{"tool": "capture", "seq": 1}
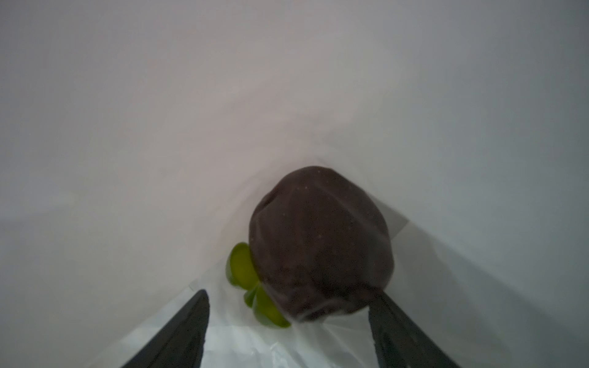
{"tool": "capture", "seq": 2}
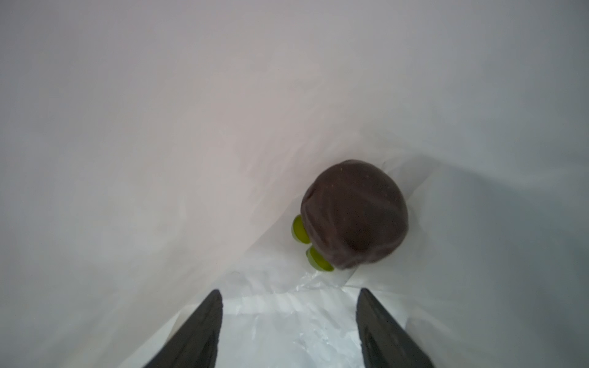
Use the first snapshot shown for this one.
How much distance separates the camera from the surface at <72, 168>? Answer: 20.0 centimetres.
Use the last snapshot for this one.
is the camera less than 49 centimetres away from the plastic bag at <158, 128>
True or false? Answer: True.
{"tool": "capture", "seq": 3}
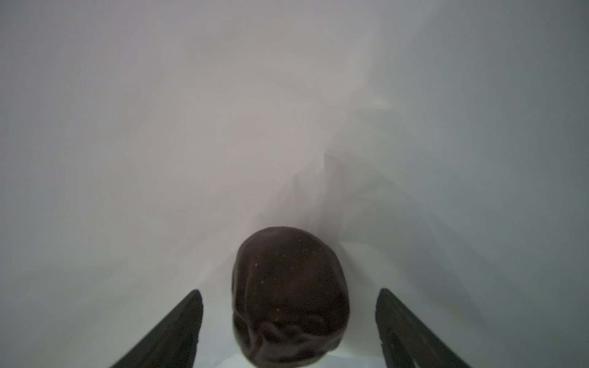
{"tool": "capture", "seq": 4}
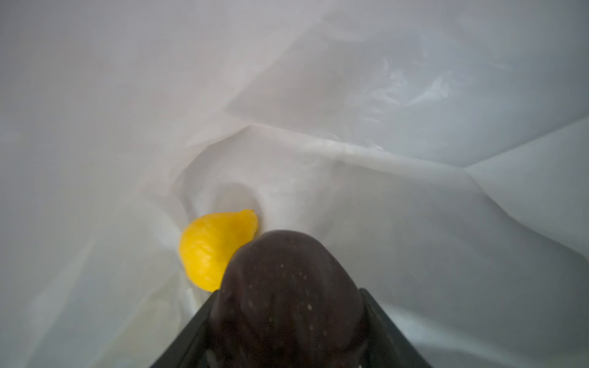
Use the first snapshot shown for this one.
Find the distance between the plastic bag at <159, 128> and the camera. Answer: 17.7 centimetres.
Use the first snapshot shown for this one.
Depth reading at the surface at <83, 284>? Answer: 16.6 centimetres.
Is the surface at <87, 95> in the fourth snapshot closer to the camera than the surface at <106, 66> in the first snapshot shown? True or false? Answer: False.
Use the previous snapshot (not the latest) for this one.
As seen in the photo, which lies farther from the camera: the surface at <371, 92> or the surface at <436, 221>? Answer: The surface at <371, 92>.
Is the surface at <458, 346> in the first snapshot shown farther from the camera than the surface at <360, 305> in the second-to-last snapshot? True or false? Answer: False.
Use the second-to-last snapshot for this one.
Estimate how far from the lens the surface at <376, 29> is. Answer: 14.2 centimetres.
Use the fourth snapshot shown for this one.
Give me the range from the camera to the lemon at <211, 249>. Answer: 14.1 centimetres.
